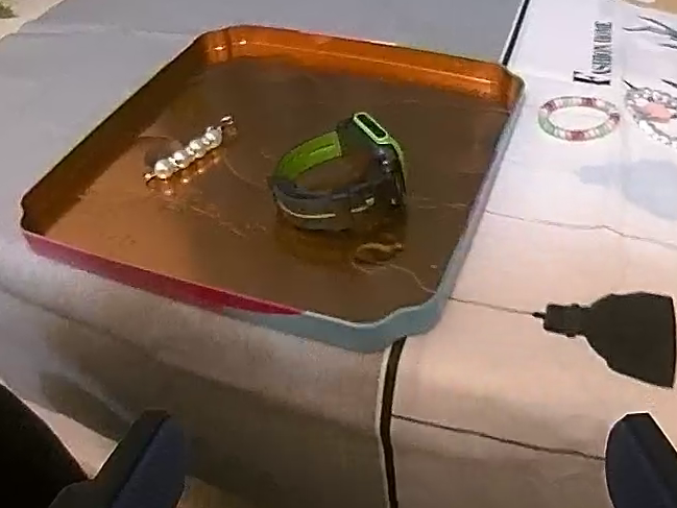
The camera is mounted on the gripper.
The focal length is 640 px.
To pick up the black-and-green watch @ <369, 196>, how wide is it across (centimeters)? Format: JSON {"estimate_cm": 7.0}
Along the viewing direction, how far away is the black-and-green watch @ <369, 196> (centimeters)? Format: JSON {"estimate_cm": 32.5}
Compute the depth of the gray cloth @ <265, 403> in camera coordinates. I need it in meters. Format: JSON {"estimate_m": 0.301}
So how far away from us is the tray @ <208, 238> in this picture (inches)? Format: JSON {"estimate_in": 13.2}
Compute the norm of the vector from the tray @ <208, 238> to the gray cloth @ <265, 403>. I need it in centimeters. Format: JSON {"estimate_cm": 9.4}
